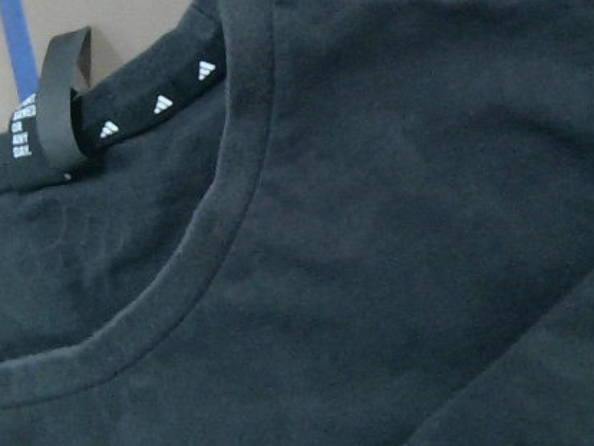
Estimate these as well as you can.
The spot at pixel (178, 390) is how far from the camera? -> 0.210 m.
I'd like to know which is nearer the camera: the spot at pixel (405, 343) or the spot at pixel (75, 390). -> The spot at pixel (405, 343).
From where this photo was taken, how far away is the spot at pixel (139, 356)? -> 0.213 m.
